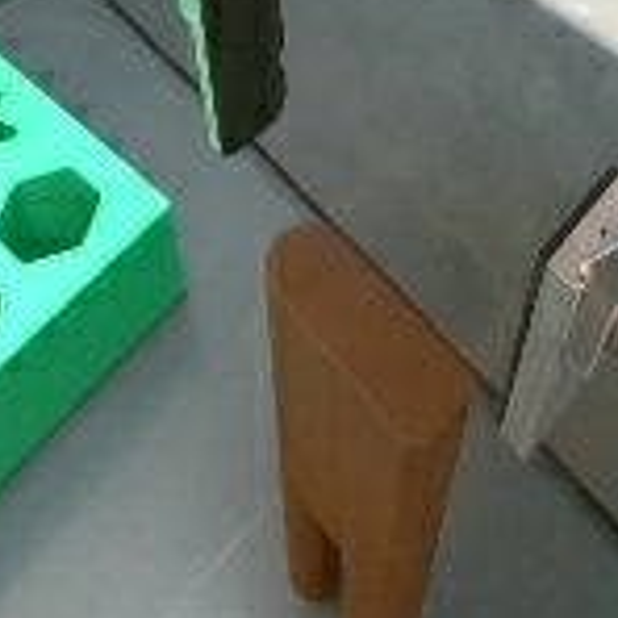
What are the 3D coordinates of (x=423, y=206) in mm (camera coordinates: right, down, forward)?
(63, -41, 355)

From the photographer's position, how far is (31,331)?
29.8cm

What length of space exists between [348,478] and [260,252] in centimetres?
21.8

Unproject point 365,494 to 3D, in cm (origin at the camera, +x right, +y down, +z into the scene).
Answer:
(1.6, 3.9, 18.0)

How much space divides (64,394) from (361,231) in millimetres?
172

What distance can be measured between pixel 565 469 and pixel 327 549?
13.1 centimetres

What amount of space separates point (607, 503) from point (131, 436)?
0.23m

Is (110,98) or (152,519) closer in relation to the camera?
(152,519)

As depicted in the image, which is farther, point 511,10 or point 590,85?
point 511,10

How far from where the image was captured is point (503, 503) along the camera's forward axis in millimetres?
305

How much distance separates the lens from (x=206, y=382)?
0.34 m

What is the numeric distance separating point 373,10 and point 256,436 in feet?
0.63

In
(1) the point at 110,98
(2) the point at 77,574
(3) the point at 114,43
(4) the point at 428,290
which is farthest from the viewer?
(3) the point at 114,43

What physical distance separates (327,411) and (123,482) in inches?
6.80

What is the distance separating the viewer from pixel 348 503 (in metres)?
0.19

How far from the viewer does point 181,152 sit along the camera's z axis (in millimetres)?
434

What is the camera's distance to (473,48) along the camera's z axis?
34.0 centimetres

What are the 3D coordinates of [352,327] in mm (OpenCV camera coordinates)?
(11, 4, 166)

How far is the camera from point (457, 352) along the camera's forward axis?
1.115 feet

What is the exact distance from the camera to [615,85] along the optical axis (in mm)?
298

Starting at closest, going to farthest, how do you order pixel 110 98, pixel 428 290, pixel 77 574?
pixel 77 574 < pixel 428 290 < pixel 110 98

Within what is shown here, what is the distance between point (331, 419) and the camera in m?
0.18

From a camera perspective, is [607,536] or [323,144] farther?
[323,144]
